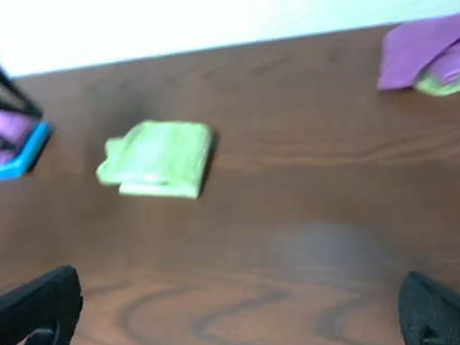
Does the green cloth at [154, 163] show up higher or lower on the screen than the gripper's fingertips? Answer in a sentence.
In the photo, the green cloth at [154, 163] appears higher than the gripper's fingertips.
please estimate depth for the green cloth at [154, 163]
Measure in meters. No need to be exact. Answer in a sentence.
The distance from the camera to the green cloth at [154, 163] comes out to 0.48 metres.
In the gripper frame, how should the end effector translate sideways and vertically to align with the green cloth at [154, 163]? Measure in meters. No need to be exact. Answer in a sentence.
In the gripper's frame, pointing the fingers straight at the green cloth at [154, 163] calls for a shift of 0.12 metres left and 0.11 metres down.
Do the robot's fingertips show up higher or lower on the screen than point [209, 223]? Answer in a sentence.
The robot's fingertips are lower in the photo.
